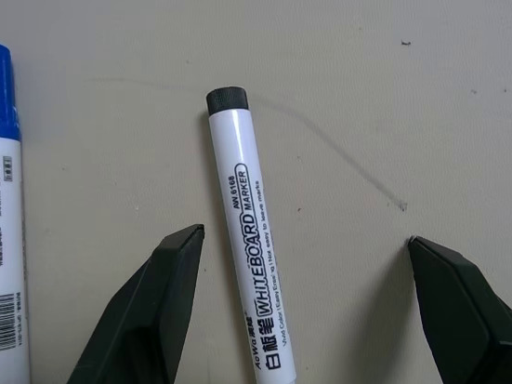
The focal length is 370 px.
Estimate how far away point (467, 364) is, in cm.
8.3
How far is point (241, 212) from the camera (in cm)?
11.8
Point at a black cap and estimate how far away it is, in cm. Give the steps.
Position in the image: (225, 98)
Opposite edges: (207, 103), (245, 96)
Size in pixels = √((245 − 207)² + (103 − 96)²) = 39 px
Physical size ≈ 1.3 cm
Depth = focal length × physical size ÷ size in pixels = 370 × 1.3 ÷ 39 = 12.3 cm
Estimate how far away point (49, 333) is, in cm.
13.4
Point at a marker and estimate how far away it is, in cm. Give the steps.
Position in the image: (231, 125)
Opposite edges: (231, 244), (271, 237)
Size in pixels = √((271 − 231)² + (244 − 237)²) = 41 px
Physical size ≈ 1.4 cm
Depth = focal length × physical size ÷ size in pixels = 370 × 1.4 ÷ 41 = 12.6 cm
